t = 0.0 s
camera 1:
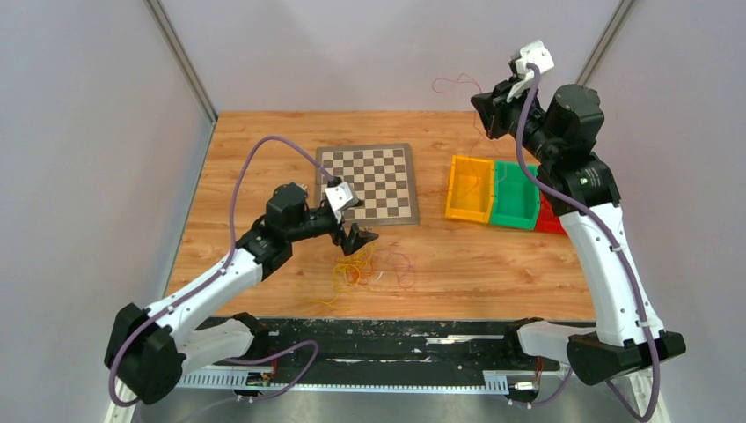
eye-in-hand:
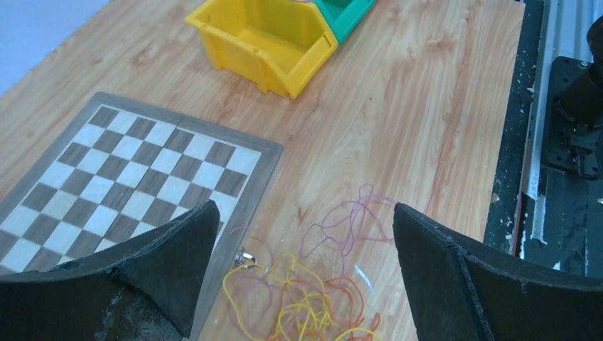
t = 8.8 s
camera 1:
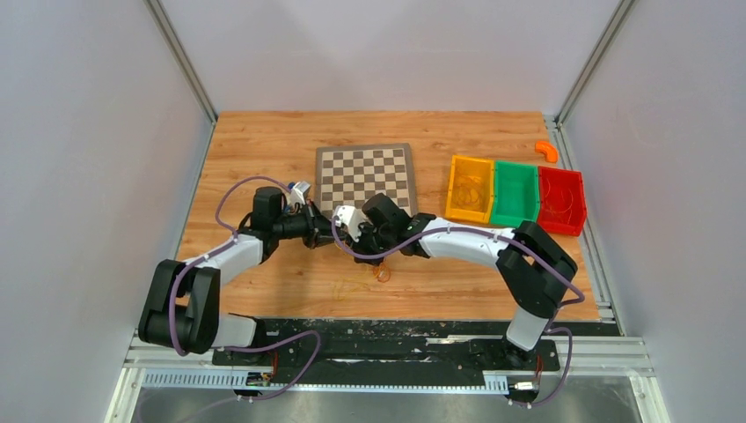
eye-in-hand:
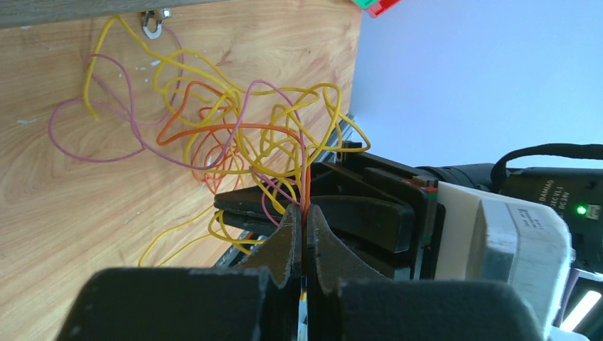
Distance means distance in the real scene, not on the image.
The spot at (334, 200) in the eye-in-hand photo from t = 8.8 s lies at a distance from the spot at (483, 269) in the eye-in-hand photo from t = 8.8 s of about 0.081 m.
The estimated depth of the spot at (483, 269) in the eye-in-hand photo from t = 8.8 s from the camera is 0.107 m.
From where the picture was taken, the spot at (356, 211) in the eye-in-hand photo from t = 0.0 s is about 0.366 m away.
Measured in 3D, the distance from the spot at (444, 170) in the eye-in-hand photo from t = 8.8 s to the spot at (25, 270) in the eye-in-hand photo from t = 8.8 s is 0.248 m.
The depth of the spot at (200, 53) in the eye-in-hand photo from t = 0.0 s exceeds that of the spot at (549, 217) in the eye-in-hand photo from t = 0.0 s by 0.142 m.
